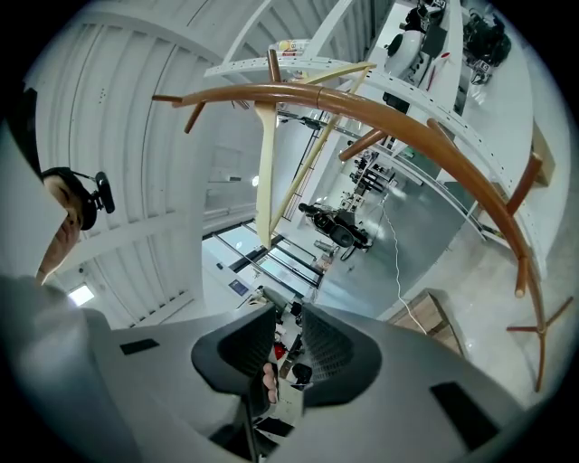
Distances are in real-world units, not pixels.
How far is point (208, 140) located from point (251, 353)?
1961mm

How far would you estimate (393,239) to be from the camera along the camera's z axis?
5.260 feet

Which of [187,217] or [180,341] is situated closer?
[180,341]

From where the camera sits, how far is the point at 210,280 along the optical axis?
10.015 ft

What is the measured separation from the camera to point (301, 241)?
646.4 cm

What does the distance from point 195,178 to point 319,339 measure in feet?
6.35

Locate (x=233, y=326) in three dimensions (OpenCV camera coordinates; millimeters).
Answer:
(-30, 51, 64)

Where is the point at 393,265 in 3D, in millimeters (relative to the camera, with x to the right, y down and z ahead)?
(1191, 367, 1328)

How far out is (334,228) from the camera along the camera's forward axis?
7.300 feet

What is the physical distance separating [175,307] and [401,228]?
3988 millimetres

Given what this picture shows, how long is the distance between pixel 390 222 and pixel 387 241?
1.347 ft

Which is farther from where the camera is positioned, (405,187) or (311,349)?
(405,187)

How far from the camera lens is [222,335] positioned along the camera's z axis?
0.178ft

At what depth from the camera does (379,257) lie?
1.77 meters

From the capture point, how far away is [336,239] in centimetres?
226.4

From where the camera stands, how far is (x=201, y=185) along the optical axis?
152.5cm

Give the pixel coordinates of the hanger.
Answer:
[266, 162]
